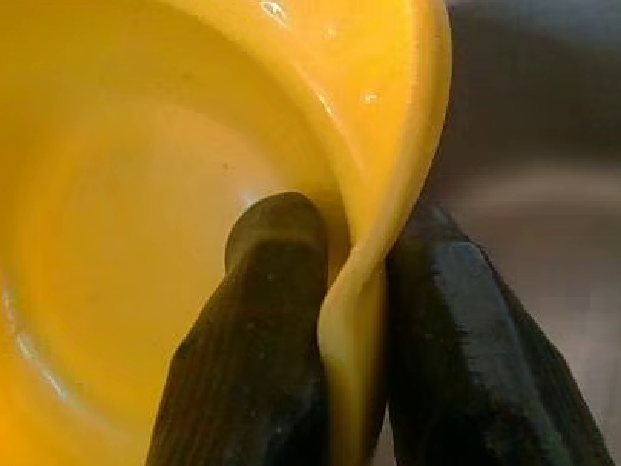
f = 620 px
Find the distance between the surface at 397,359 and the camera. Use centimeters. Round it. 7 centimeters.
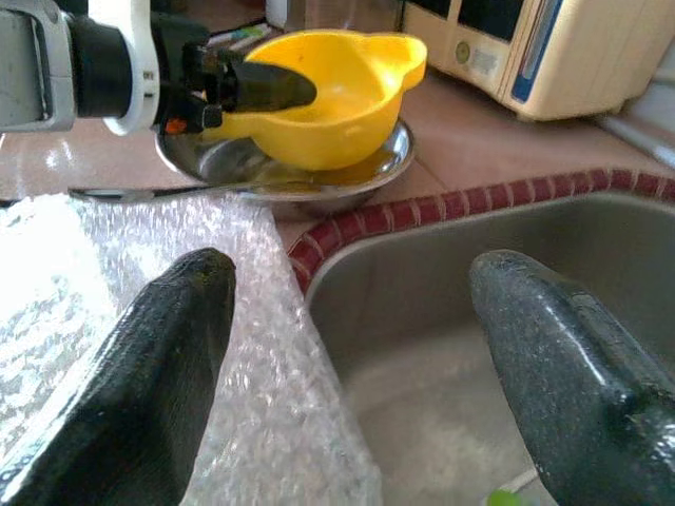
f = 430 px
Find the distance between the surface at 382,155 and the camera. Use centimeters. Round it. 27 centimeters.
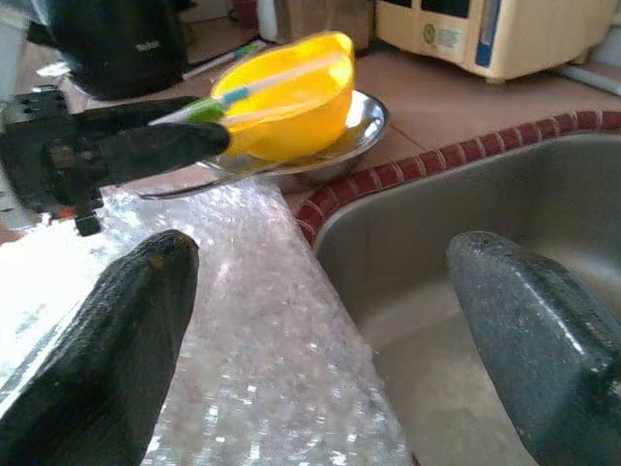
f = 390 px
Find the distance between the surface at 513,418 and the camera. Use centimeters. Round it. 7 centimeters.
